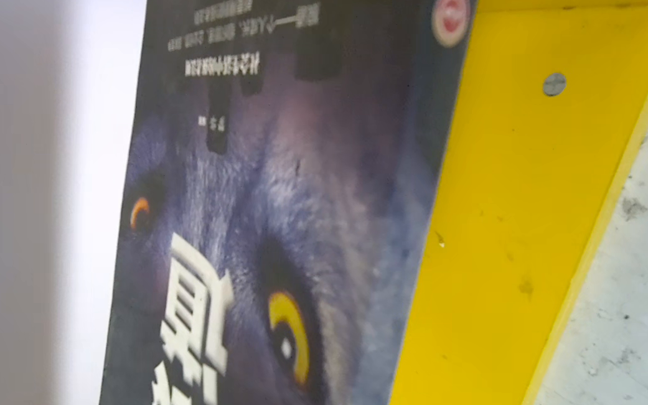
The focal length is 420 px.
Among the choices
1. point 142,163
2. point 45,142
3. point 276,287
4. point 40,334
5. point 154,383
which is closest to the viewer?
point 276,287

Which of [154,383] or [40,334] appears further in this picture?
[40,334]

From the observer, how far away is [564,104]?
0.684ft

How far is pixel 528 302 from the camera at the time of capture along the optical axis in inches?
8.55

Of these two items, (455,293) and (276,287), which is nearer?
(276,287)

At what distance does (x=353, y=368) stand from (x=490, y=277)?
172mm

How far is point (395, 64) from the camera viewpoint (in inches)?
3.14

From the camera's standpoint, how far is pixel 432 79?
7.7 cm

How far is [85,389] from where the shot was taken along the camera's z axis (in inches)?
14.99

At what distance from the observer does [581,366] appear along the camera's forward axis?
0.209 meters

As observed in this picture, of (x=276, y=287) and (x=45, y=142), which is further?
(x=45, y=142)

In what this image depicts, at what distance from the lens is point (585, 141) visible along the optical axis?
0.663ft

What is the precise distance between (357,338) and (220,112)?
79 mm

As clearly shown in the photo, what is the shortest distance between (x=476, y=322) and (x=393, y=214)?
0.183 m

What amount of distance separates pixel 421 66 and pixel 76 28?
1.075 ft

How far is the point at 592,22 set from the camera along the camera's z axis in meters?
0.202

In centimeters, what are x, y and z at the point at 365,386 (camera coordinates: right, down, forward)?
(0.8, 3.4, 8.1)

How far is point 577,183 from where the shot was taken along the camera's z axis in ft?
0.667

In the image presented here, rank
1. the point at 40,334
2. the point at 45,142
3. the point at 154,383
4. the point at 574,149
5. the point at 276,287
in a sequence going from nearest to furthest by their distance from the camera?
the point at 276,287
the point at 154,383
the point at 574,149
the point at 45,142
the point at 40,334

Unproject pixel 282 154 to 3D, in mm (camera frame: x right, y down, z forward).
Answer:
(-11, -11, 102)

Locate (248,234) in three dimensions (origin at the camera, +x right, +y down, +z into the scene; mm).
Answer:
(-21, 8, 111)

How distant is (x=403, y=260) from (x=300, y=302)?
1.06 inches

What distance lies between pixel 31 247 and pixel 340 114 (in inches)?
13.62
